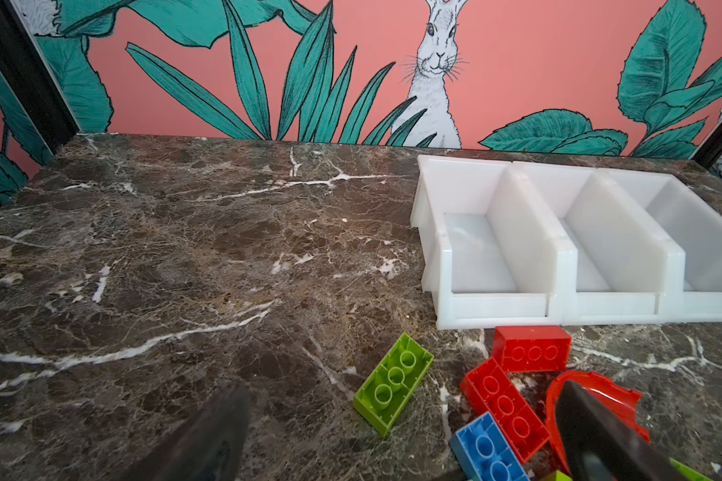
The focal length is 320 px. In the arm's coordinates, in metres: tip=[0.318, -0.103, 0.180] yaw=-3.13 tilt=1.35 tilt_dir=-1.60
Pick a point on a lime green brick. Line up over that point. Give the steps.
Lime green brick: at (384, 393)
Spot straight below the gripper: below the image
Offset right in the image ≈ 0.015 m
Offset up in the image ≈ 0.066 m
Image right, in the arm's axes = (cos(yaw), sin(yaw)) = (cos(-3.13), sin(-3.13)) = (-1.000, -0.012)
Image up, in the arm's axes = (-sin(yaw), cos(yaw)) = (0.012, -1.000)
Move = offset right × image right + offset up × image up = 0.015 × (-1.000, -0.012) + 0.066 × (0.012, -1.000) = (-0.014, -0.066) m
New position = tip + move = (0.318, -0.103) + (-0.014, -0.066) = (0.304, -0.169) m
Distance to move = √((-0.014)² + (-0.066)²) = 0.067 m
Lined up before the move (within 0.02 m)? 0.067 ≥ 0.02, so no
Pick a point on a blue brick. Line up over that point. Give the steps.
Blue brick: at (487, 459)
Spot straight below the gripper: below the image
Offset right in the image ≈ 0.085 m
Offset up in the image ≈ 0.027 m
Image right, in the arm's axes = (cos(yaw), sin(yaw)) = (cos(-3.13), sin(-3.13)) = (-1.000, -0.012)
Image up, in the arm's axes = (-sin(yaw), cos(yaw)) = (0.012, -1.000)
Move = offset right × image right + offset up × image up = 0.085 × (-1.000, -0.012) + 0.027 × (0.012, -1.000) = (-0.085, -0.028) m
New position = tip + move = (0.318, -0.103) + (-0.085, -0.028) = (0.233, -0.131) m
Distance to move = √((-0.085)² + (-0.028)²) = 0.089 m
Lined up before the move (within 0.02 m)? 0.089 ≥ 0.02, so no
